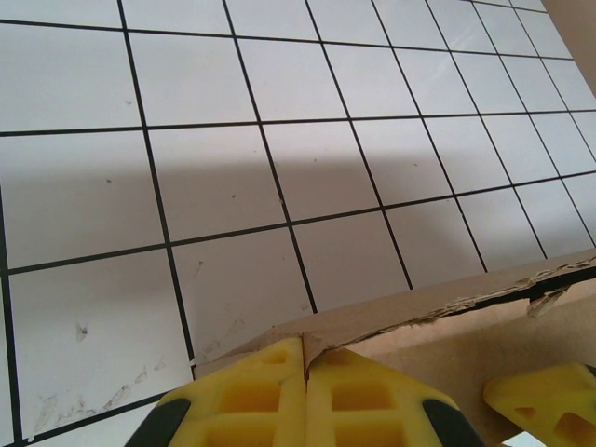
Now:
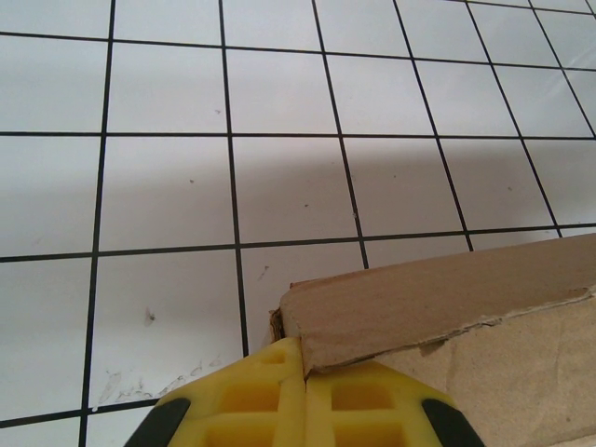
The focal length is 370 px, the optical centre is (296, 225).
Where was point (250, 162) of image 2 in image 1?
[170, 156]
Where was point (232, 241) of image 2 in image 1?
[161, 240]
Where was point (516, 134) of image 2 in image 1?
[417, 113]
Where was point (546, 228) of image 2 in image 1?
[446, 197]
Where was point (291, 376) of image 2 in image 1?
on the gripper
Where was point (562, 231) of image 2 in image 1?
[458, 198]
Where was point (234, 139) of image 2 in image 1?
[150, 132]
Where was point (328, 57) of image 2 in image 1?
[239, 41]
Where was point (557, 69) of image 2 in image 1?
[446, 51]
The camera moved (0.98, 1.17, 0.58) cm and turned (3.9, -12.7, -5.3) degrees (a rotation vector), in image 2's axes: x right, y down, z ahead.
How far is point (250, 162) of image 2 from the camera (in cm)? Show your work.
In image 1: (170, 156)
Lens distortion: small
With the camera's turn undone = (170, 156) rotated by (-3.9, 12.7, 5.3) degrees = (262, 177)
Parallax in y = 177 - 162 = 15 px
Pixels from centre = 177 - 225 = -48 px
Depth = (focal length · move down - pixels from centre · move ahead) / parallax = (370 · 1.17 - (-48) · 0.58) / 15 = (432.9 - (-27.84)) / 15 = 460.74 / 15 = 30.7 cm
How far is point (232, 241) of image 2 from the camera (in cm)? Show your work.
In image 1: (161, 240)
Lens distortion: small
With the camera's turn undone = (161, 240) rotated by (-3.9, 12.7, 5.3) degrees = (246, 256)
Parallax in y = 256 - 241 = 15 px
Pixels from centre = 256 - 225 = 31 px
Depth = (focal length · move down - pixels from centre · move ahead) / parallax = (370 · 1.17 - 31 · 0.58) / 15 = (432.9 - 17.98) / 15 = 414.92 / 15 = 27.7 cm
